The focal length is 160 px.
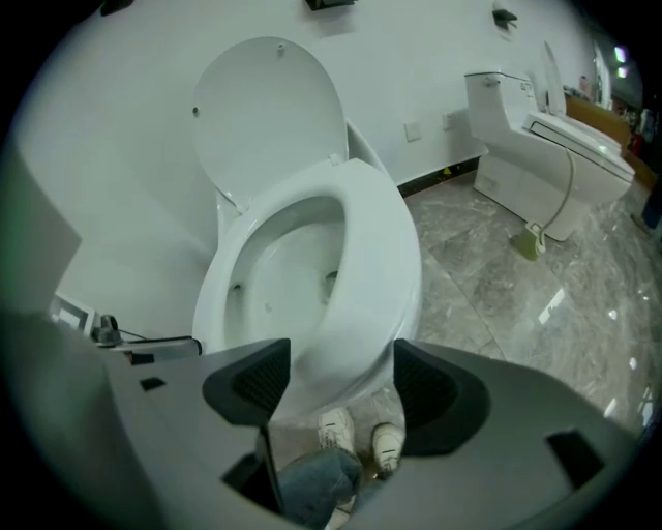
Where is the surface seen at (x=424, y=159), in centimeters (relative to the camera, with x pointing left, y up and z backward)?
(-48.7, 56.6, -69.9)

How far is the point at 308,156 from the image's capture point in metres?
0.315

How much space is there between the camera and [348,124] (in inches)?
10.55

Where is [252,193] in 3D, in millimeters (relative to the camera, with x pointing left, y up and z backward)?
(215, 181, -356)

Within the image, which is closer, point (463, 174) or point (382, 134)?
point (382, 134)

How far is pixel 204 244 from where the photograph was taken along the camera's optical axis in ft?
2.421

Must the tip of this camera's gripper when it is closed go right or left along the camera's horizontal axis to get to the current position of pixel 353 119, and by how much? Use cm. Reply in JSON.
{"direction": "right", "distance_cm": 8.0}

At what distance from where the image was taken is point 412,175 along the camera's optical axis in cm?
75.8

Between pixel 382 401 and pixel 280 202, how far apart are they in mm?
566

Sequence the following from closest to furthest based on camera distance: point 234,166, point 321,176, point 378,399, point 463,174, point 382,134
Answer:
point 321,176 → point 234,166 → point 378,399 → point 382,134 → point 463,174

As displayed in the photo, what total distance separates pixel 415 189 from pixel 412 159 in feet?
0.611

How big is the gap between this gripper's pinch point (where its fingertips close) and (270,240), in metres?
0.314

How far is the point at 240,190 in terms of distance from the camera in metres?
0.348

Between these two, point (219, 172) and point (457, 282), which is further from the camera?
point (457, 282)

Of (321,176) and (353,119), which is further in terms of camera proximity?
(353,119)

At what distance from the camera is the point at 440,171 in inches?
29.84

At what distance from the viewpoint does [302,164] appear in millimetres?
325

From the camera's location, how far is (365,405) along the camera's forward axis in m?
0.348

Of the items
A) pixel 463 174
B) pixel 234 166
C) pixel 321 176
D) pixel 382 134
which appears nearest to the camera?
pixel 321 176

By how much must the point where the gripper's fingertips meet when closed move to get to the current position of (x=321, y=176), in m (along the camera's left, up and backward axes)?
(0.022, 0.222, -0.175)

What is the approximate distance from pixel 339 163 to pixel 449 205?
717 mm

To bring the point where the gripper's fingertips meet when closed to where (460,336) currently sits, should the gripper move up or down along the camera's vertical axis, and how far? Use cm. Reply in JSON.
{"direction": "down", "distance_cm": 17.7}

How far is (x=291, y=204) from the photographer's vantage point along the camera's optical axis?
0.305 meters

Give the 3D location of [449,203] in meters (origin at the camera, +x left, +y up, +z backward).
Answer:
(-0.607, 0.318, -0.699)

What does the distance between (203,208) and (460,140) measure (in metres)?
1.465

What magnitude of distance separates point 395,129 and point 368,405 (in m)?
1.067

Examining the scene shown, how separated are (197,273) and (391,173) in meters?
1.148
